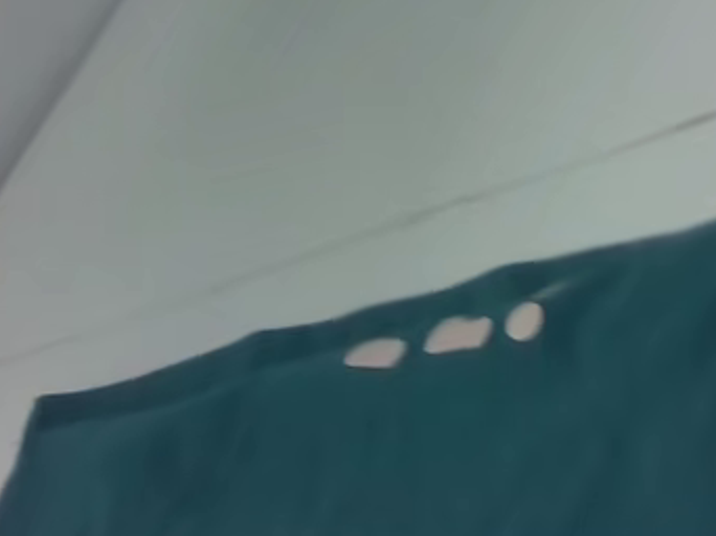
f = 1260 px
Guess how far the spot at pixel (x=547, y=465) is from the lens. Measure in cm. 40.2 cm
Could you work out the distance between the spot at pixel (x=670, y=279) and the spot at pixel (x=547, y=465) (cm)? 7.4 cm
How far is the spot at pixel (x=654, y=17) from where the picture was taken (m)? 0.527 m
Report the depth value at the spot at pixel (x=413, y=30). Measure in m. 0.688 m
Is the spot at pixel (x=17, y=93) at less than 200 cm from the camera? Yes
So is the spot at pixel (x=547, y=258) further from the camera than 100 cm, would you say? No
